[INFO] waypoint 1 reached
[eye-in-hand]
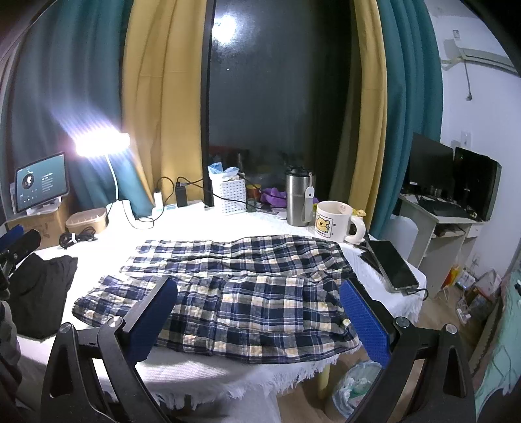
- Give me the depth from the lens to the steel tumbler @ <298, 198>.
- 53.6 cm
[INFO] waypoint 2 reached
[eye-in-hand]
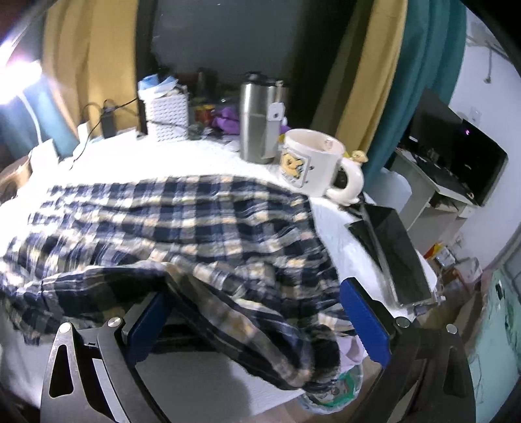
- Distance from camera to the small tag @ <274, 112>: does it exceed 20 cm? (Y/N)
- Y
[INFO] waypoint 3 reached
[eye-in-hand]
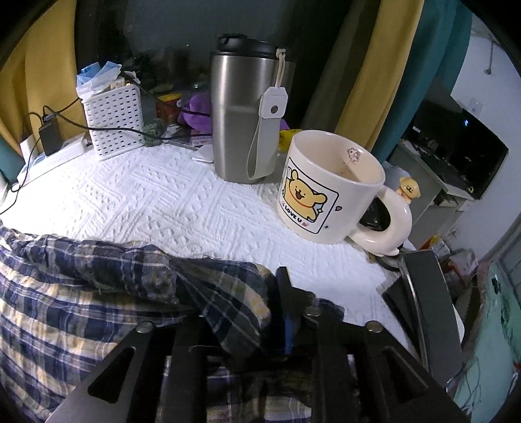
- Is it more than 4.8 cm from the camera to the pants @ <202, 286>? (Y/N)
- Y
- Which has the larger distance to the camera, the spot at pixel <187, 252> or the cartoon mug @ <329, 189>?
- the spot at pixel <187, 252>
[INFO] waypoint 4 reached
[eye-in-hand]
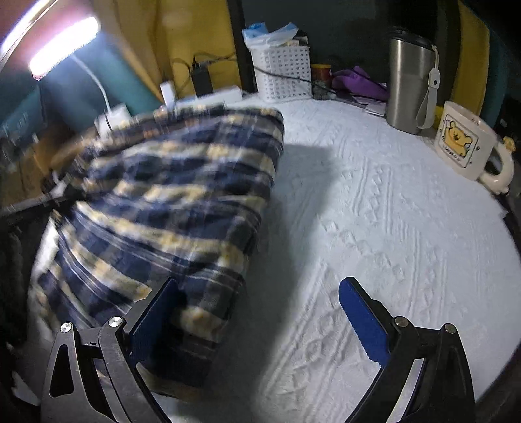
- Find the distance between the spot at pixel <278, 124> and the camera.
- 18.4 cm
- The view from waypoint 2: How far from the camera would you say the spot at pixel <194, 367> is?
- 12.8 cm
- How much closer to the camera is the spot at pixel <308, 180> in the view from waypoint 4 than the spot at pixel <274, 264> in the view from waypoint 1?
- 22.0 cm
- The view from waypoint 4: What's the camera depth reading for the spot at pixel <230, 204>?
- 13.6 cm
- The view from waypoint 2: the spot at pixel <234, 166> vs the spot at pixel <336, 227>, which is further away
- the spot at pixel <234, 166>
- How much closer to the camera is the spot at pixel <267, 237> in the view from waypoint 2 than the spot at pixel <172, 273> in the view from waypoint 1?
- 15.5 cm
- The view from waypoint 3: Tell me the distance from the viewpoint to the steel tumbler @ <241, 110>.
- 16.8 cm
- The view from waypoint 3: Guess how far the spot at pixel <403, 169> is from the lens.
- 69.5 cm
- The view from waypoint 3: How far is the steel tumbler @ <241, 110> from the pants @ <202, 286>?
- 15.8 cm
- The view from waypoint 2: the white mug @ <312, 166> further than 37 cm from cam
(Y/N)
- N
